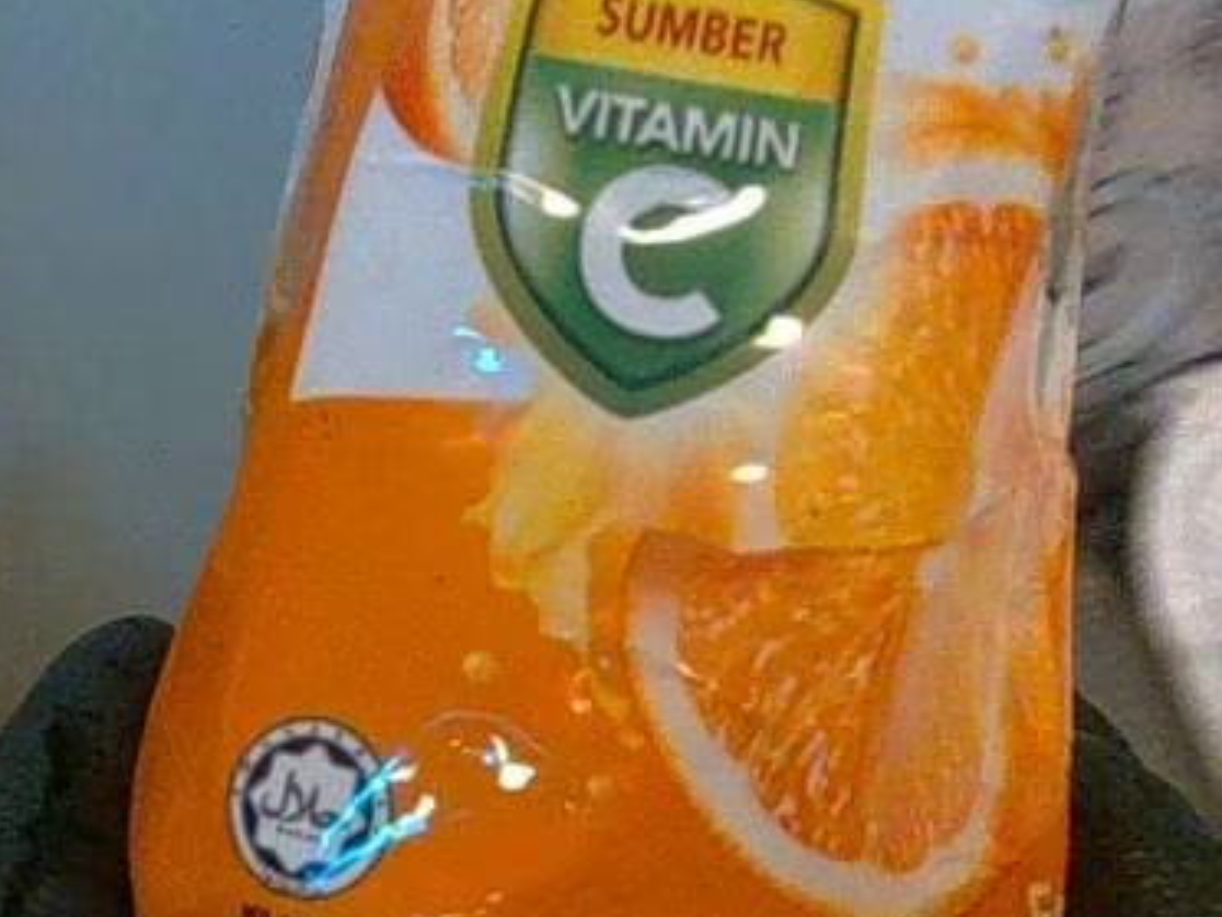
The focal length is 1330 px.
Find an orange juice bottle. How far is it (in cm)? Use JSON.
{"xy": [606, 797], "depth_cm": 6.1}
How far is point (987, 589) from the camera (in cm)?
6.5
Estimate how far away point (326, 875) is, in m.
0.062
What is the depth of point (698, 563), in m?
0.062
